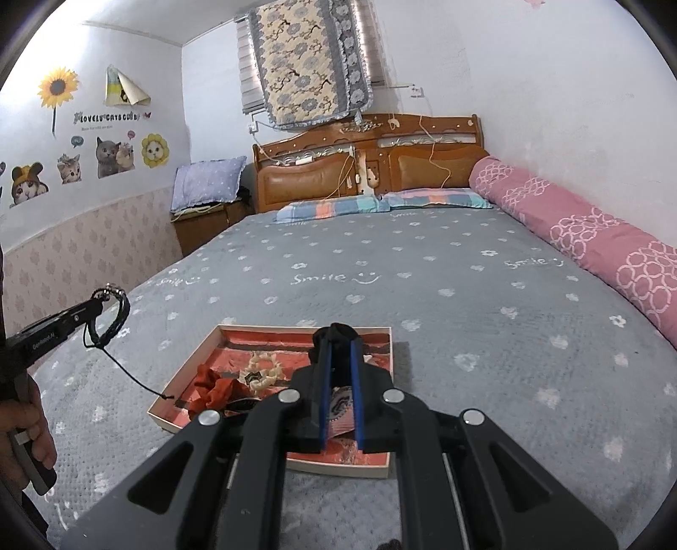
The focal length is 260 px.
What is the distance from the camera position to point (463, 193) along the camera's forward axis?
4.476 ft

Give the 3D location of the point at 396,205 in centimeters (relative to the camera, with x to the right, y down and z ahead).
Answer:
(31.9, -40.6, 141.1)

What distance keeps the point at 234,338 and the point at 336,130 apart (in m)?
1.776

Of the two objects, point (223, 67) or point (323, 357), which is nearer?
point (323, 357)

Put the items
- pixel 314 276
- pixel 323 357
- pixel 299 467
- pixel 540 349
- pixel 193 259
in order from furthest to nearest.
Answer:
pixel 193 259 > pixel 314 276 > pixel 540 349 > pixel 299 467 > pixel 323 357

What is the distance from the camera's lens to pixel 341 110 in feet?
5.270

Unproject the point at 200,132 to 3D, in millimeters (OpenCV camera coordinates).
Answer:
(-1302, -1351, 1903)

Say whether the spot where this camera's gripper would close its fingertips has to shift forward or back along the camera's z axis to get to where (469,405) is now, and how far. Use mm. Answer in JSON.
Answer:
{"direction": "forward", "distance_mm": 143}

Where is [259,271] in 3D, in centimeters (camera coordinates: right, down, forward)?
(-26.4, -1.9, 82.7)

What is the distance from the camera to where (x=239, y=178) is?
1810 mm

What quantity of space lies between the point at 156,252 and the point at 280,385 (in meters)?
1.918

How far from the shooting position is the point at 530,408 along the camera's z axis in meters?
0.235

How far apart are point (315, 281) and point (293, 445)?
2.082ft

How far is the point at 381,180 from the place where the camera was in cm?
173.2

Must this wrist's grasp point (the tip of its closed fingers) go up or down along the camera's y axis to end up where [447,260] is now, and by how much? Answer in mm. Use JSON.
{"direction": "up", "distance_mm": 86}

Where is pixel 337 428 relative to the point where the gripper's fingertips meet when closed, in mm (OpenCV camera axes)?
(-4, 135, 132)

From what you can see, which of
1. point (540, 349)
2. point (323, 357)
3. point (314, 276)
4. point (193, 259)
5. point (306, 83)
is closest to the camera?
point (323, 357)

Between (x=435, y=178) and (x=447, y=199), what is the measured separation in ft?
1.121

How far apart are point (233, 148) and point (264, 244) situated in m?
1.402

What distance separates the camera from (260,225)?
1.505m

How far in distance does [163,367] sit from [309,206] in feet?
4.223

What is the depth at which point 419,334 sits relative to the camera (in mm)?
430

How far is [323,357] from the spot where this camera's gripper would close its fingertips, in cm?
2.9

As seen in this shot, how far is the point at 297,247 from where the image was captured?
3.322 ft

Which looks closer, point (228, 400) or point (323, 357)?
point (323, 357)

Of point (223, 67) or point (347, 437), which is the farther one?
point (223, 67)

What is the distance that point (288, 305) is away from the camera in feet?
1.928
